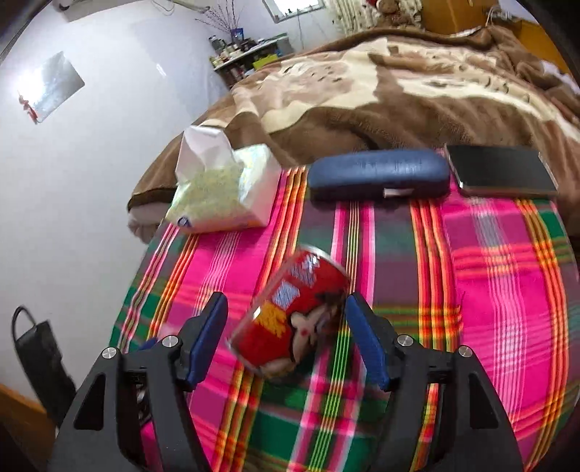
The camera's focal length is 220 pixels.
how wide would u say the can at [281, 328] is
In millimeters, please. 45 mm.
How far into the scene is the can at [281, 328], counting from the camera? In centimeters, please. 12.3 cm.
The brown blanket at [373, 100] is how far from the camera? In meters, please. 0.341 m.
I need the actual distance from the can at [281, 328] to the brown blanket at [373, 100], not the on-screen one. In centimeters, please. 42.3 cm.
